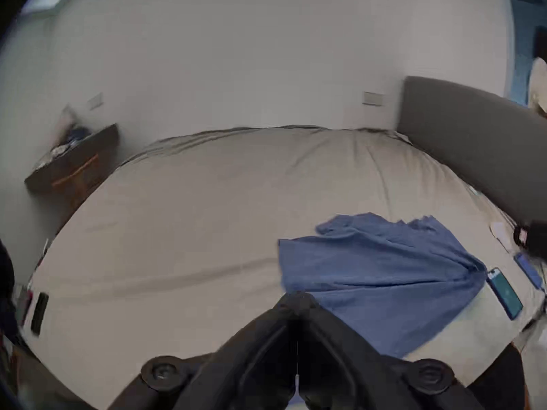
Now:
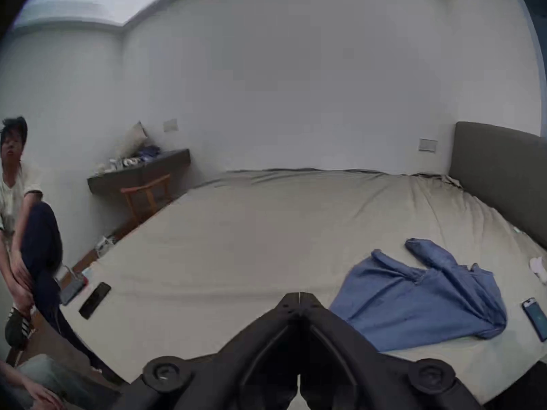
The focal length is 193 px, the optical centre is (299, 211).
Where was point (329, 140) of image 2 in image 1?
[263, 96]
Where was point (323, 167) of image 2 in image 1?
[258, 126]
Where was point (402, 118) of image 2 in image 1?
[345, 70]
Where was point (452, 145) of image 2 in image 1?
[401, 101]
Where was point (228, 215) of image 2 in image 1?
[146, 191]
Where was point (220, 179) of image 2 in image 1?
[147, 151]
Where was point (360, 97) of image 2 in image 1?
[299, 48]
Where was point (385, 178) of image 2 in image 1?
[325, 134]
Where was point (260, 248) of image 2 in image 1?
[173, 225]
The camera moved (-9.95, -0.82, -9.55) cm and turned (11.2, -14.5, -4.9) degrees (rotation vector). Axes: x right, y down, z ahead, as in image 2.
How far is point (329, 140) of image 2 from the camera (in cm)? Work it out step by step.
Same point in image 1: (263, 96)
Lens distortion: too large to triangulate
Depth by eye ≈ 137.4 cm
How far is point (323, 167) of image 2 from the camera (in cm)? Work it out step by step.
Same point in image 1: (258, 126)
Lens distortion: too large to triangulate
Depth by eye ≈ 147.2 cm
